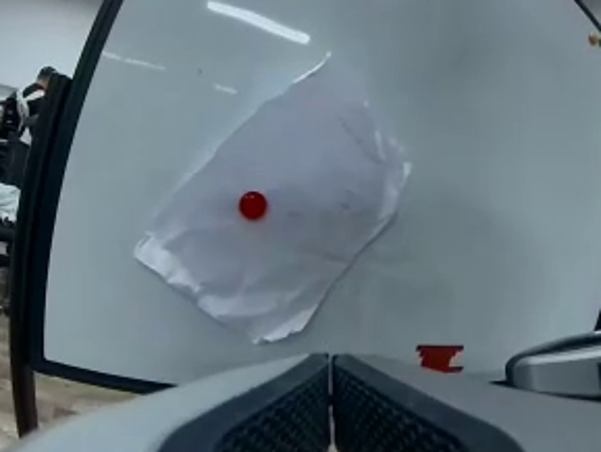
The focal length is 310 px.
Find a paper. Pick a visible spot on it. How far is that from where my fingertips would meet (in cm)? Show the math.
Where the fingertips would meet: at (351, 348), depth: about 11.0 cm
Paper: at (281, 203), depth: about 35.4 cm
Forward = object depth - fingertip depth = 35.4 - 11.0 = 24.4 cm
Right of the fingertips: about -6.3 cm
Down from the fingertips: about -5.5 cm
Straight-line distance = sqrt(forward^2 + right^2 + down^2) = sqrt(24.4^2 + (-6.3)^2 + (-5.5)^2) = 25.8 cm
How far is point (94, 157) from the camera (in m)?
0.28
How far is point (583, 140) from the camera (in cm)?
58.9
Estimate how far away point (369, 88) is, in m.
0.38
